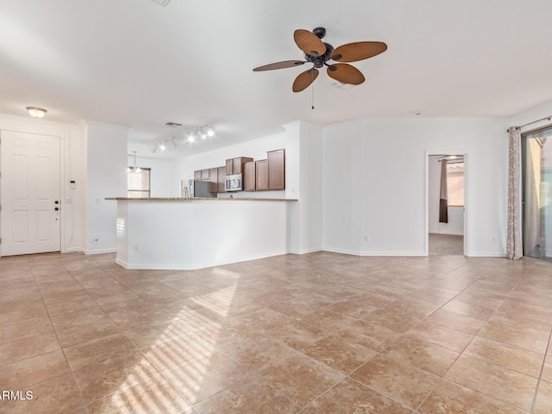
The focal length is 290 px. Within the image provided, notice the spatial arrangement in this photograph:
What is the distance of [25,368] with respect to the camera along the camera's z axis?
1806mm

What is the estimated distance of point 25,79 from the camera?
3866 millimetres

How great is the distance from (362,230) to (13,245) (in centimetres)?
689

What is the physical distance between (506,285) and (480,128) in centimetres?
343

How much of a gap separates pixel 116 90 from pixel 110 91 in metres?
0.13

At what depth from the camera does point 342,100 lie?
470 centimetres

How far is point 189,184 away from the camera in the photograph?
8706 millimetres

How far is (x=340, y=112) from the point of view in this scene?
540 cm

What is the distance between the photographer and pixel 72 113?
5360mm

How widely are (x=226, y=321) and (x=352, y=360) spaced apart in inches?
45.1

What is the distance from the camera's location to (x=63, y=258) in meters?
5.40

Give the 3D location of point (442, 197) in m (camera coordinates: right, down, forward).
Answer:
(5.35, -0.31, 9.21)

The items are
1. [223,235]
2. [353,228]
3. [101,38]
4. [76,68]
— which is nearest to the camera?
[101,38]

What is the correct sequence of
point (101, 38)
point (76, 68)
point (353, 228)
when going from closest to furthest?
point (101, 38) → point (76, 68) → point (353, 228)

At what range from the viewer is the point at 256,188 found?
24.1 feet

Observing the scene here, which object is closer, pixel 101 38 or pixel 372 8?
pixel 372 8

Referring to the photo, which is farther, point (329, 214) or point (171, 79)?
point (329, 214)

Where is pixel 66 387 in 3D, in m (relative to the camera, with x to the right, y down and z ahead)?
(-1.19, 1.03, 1.63)

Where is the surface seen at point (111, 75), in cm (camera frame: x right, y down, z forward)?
(-216, -173, 373)

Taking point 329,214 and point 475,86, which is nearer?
point 475,86

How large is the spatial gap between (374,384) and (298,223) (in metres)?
4.41

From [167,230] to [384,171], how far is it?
4266 millimetres

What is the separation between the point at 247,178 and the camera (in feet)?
25.0
